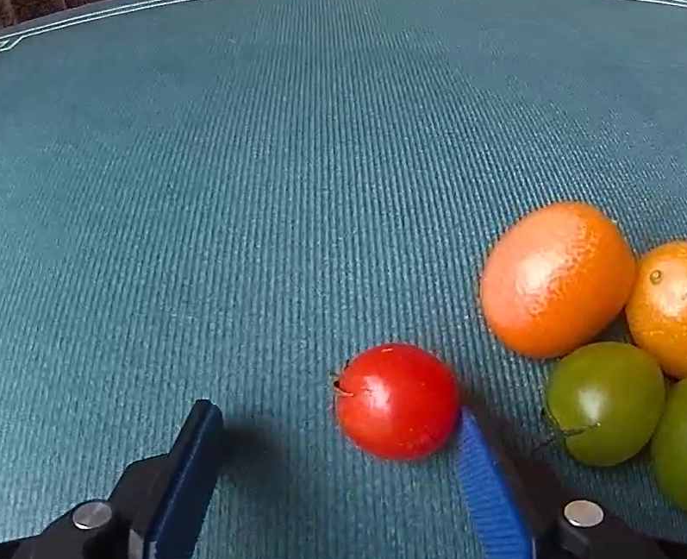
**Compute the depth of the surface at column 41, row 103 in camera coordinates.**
I'd estimate 8.8 inches.

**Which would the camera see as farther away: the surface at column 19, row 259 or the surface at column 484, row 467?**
The surface at column 19, row 259 sits farther back.

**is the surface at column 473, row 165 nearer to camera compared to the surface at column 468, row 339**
No.

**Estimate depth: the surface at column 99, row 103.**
It's about 8.6 inches away.

